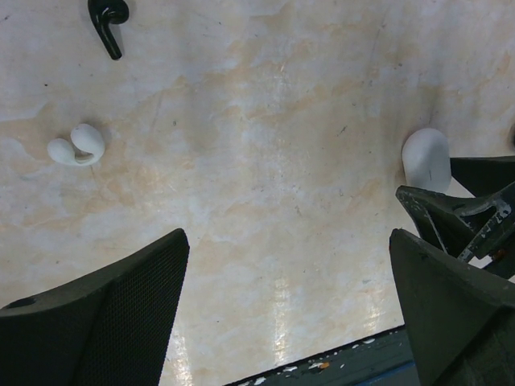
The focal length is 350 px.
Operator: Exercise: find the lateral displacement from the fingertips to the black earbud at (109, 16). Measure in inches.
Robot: Left: 4 inches
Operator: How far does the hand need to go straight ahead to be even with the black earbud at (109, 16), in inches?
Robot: 4 inches
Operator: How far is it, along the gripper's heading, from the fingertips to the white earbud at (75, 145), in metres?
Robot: 0.07 metres
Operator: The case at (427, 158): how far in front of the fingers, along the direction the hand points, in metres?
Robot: 0.13 metres
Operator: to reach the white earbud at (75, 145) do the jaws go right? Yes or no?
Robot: No
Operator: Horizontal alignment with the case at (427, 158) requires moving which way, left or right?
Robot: Right
